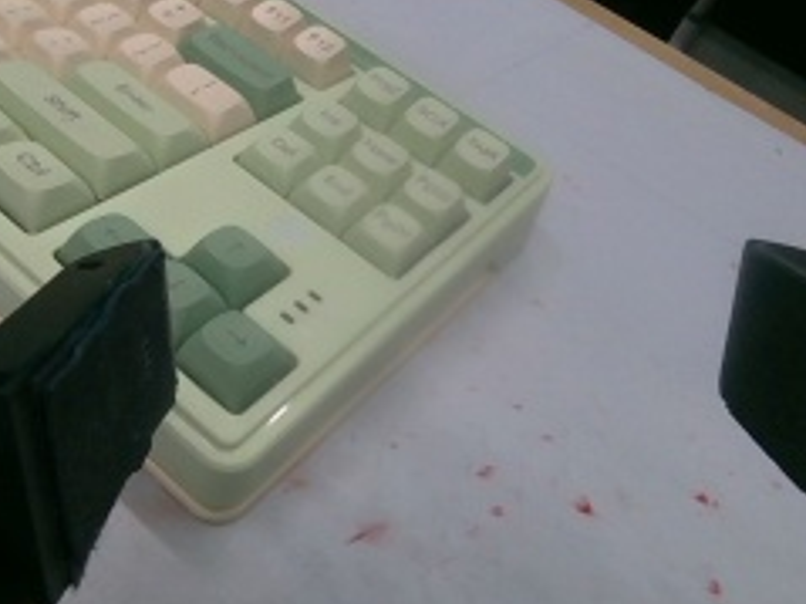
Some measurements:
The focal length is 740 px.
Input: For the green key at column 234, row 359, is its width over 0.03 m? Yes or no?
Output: No.
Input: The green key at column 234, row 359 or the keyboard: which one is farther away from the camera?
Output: The keyboard.
